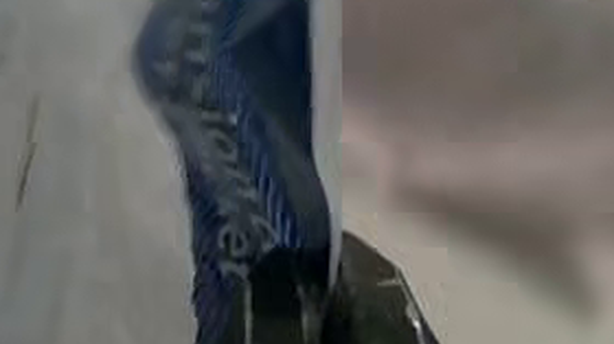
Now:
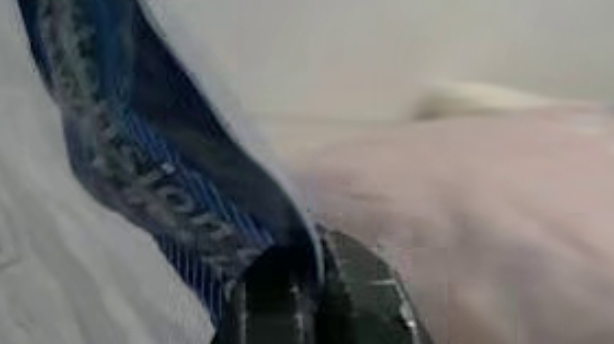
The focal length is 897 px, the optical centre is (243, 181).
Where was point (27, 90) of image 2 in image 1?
moved
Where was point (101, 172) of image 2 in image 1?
moved
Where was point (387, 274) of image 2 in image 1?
on the gripper
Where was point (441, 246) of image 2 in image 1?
out of view
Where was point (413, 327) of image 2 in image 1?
on the gripper
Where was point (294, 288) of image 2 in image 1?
on the gripper
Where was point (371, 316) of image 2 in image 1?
on the gripper
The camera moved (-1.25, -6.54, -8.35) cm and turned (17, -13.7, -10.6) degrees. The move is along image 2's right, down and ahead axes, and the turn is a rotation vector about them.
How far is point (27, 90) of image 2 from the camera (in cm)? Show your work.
In image 1: it moved, so can't triangulate
Depth by eye: about 14.4 cm
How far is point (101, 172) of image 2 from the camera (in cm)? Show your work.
In image 1: it moved, so can't triangulate
Depth by eye: about 12.7 cm
